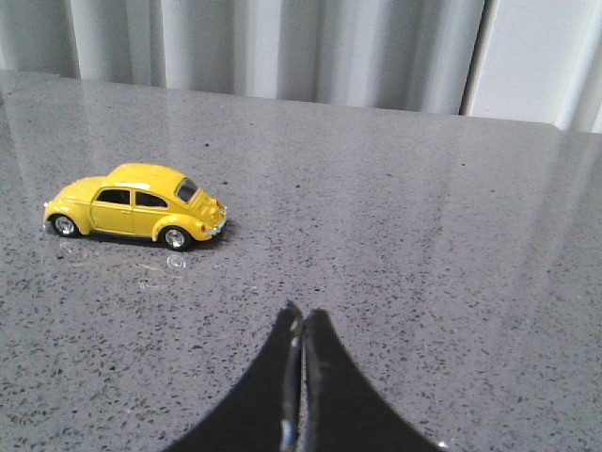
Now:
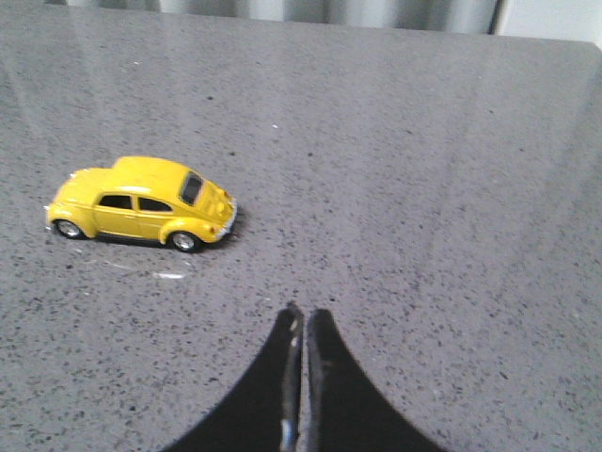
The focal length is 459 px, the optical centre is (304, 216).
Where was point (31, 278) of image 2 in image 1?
[21, 265]
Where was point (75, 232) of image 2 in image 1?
[70, 229]
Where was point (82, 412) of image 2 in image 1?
[60, 369]
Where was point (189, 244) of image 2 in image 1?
[180, 242]
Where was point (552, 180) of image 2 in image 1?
[522, 212]
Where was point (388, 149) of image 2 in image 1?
[370, 185]
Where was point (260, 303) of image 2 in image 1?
[246, 290]
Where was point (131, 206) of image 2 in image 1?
[128, 201]
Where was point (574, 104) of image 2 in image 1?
[538, 162]
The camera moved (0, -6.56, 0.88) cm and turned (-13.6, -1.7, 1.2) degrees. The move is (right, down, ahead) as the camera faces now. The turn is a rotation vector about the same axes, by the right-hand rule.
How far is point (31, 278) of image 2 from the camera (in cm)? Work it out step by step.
Match in image 1: (21, 265)
Lens distortion: small
With the camera's turn undone = (21, 265) rotated by (13.6, 1.7, -1.2) degrees = (39, 161)
Shift in y = 161 - 278 = -117 px
Pixels from centre = 161 - 216 = -55 px
Depth = (focal length · move down - pixels from centre · move ahead) / shift = (459 · (-6.56) - (-55) · 0.88) / (-117) = (-3011.04 - (-48.4)) / (-117) = -2962.64 / (-117) = 25.3 cm
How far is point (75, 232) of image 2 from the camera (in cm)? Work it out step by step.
Match in image 1: (70, 229)
Lens distortion: small
With the camera's turn undone = (70, 229) rotated by (13.6, 1.7, -1.2) degrees = (82, 124)
Shift in y = 124 - 232 = -108 px
Pixels from centre = 124 - 216 = -92 px
Depth = (focal length · move down - pixels from centre · move ahead) / shift = (459 · (-6.56) - (-92) · 0.88) / (-108) = (-3011.04 - (-80.96)) / (-108) = -2930.08 / (-108) = 27.1 cm
